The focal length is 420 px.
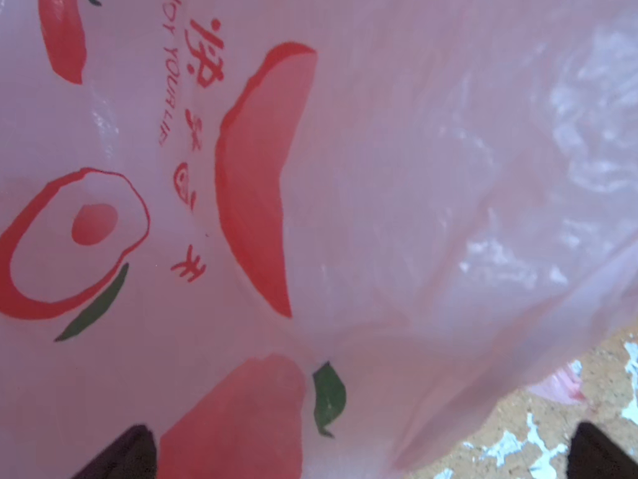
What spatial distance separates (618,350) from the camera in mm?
190

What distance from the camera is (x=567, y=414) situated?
19.4 centimetres

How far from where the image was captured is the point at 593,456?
8.3cm

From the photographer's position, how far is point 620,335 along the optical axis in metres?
0.191

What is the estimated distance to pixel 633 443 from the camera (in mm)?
187
